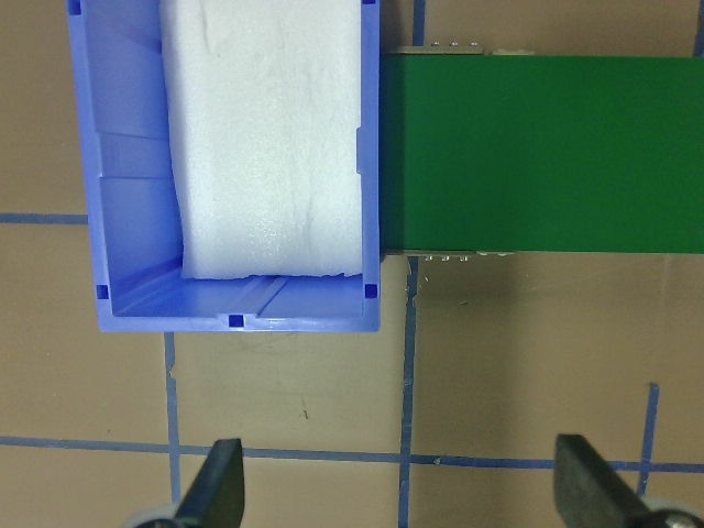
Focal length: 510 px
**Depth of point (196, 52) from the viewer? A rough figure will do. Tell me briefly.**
Looks like 43 cm.

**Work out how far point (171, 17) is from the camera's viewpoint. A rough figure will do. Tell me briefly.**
Somewhere near 43 cm.

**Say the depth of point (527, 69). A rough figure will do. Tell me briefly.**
About 38 cm.

